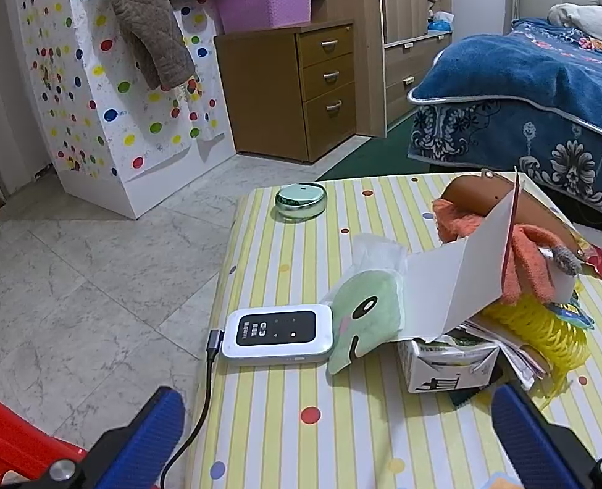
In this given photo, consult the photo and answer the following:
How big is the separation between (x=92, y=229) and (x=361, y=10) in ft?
4.863

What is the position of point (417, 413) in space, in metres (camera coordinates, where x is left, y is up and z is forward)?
(-0.087, -0.127, 0.256)

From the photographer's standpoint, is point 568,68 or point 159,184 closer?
point 568,68

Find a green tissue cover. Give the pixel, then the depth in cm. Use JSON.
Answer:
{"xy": [369, 313], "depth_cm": 29.1}

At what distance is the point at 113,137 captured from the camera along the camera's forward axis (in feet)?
4.145

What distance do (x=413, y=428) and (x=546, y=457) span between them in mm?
204

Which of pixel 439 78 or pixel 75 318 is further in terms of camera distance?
pixel 75 318

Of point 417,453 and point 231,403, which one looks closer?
point 417,453

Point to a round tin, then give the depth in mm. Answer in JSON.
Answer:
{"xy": [299, 200], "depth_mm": 489}

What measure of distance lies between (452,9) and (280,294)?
2678 mm

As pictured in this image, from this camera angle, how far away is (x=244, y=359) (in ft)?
1.008

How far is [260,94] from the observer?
153.3 centimetres

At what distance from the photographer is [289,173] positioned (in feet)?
5.164

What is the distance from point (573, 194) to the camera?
0.587 meters

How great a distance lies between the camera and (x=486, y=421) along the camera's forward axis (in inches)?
9.39

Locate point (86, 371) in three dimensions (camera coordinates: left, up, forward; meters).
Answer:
(0.592, -0.322, 0.872)

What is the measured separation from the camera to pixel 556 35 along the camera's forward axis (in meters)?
1.470

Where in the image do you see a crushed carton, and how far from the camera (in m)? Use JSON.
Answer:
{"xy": [452, 362], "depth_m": 0.236}

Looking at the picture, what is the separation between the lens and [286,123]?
154.5 cm

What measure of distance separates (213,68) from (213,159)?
426 mm
